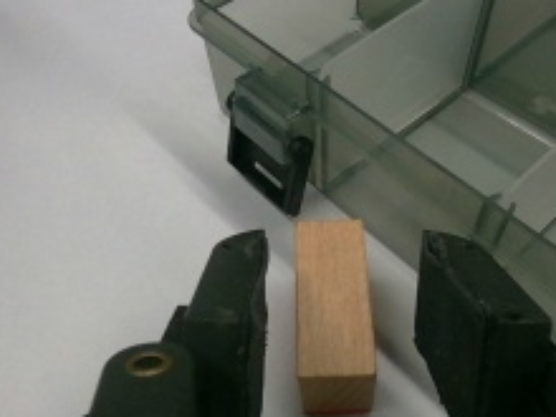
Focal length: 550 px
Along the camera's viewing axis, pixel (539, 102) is 0.157 meters out.
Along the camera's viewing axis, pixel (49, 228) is 0.154 meters out.
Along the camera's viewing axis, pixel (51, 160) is 0.170 meters out.
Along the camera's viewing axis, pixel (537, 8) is 0.140 meters out.
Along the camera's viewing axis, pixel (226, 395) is 0.062 meters out.
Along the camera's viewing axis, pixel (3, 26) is 0.214 meters out.
